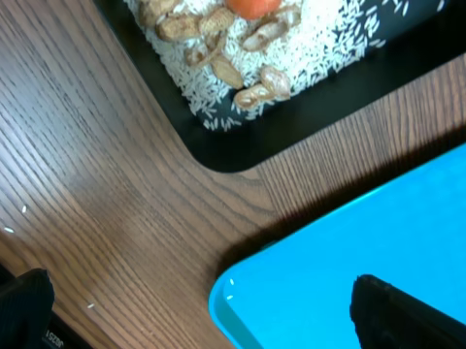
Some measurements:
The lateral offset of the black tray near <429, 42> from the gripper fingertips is 12.3 centimeters right.
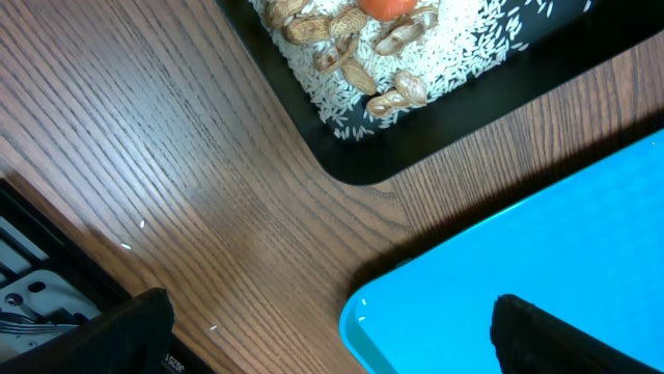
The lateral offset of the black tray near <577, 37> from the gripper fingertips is 12.7 centimeters right.
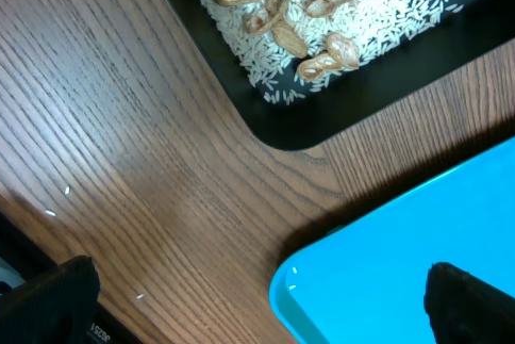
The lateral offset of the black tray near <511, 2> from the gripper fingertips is 12.5 centimeters right.
